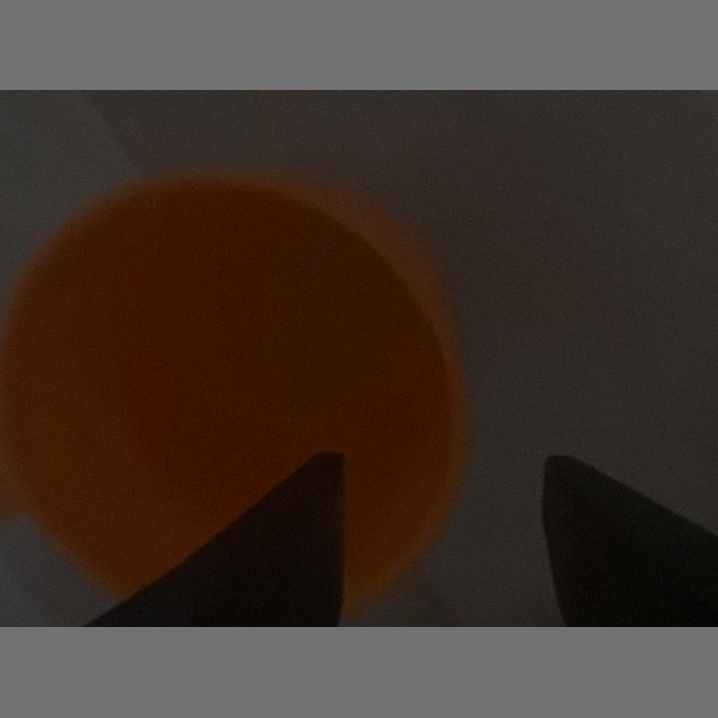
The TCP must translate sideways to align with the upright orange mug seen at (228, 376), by 2.3 inches left.
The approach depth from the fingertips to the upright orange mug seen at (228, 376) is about 3.9 inches.
